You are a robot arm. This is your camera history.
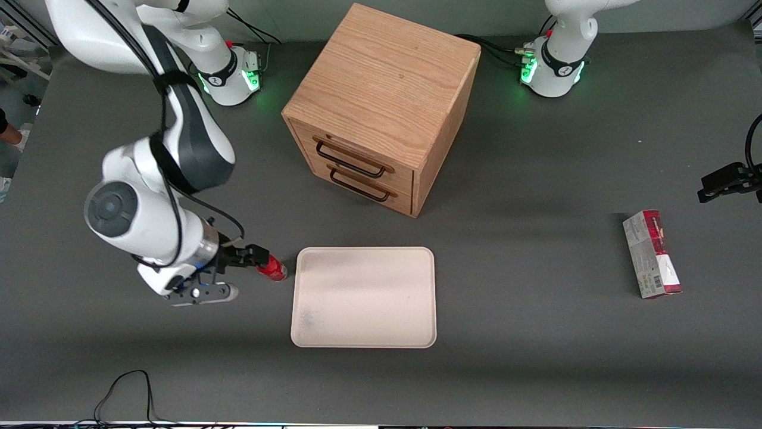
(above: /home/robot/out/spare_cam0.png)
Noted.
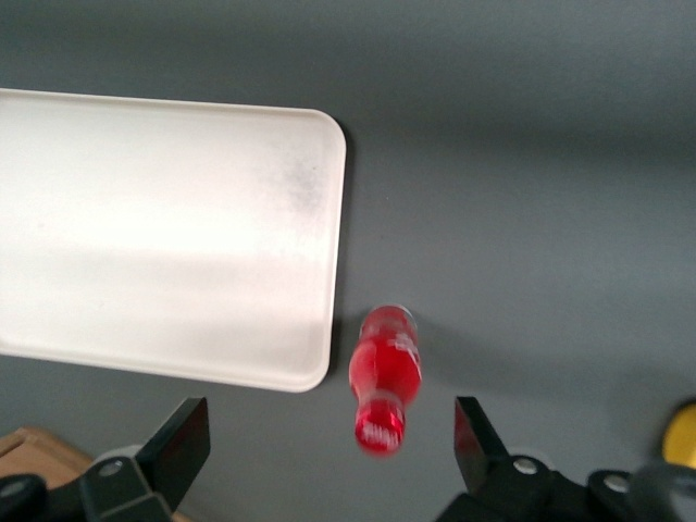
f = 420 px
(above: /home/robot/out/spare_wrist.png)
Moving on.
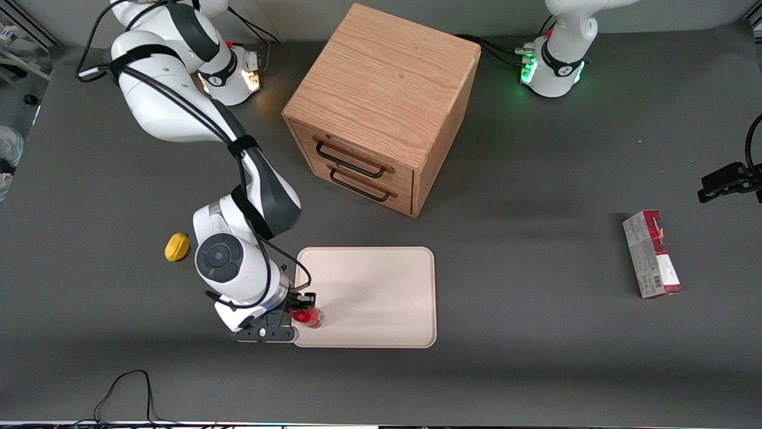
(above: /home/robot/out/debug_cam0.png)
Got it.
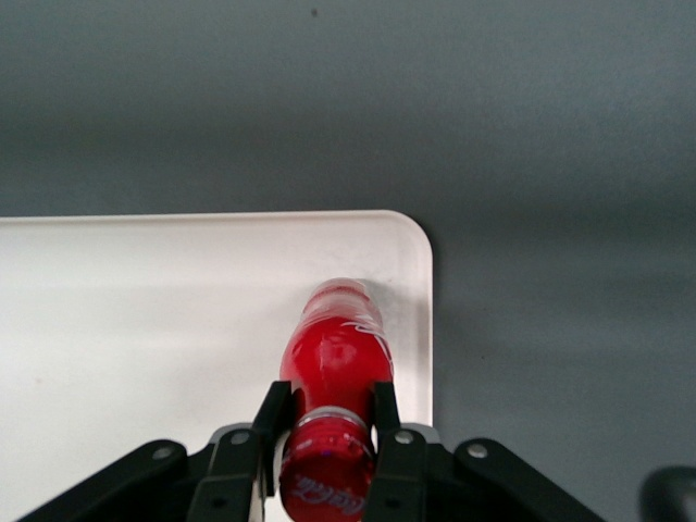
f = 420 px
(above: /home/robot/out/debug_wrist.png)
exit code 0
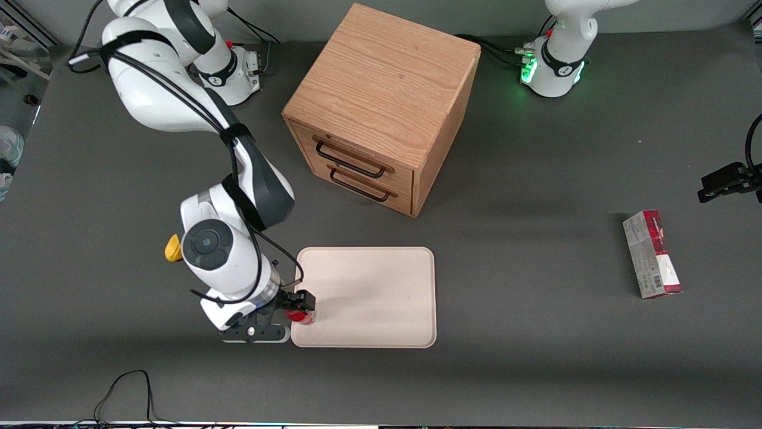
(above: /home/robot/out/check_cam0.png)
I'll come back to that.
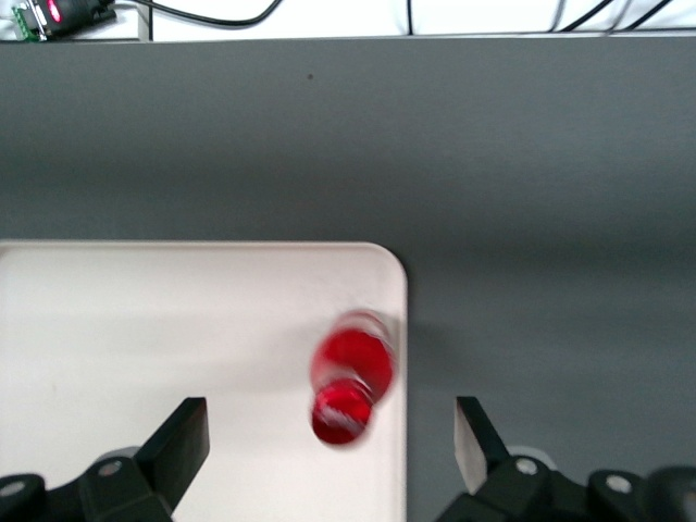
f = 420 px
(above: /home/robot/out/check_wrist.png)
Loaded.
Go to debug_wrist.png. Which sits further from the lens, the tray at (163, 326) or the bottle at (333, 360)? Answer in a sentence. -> Between the bottle at (333, 360) and the tray at (163, 326), the one lying at greater depth is the tray.
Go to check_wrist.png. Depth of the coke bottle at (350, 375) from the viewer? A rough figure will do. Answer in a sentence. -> Relative to the camera, the coke bottle at (350, 375) sits at a depth of 0.20 metres.
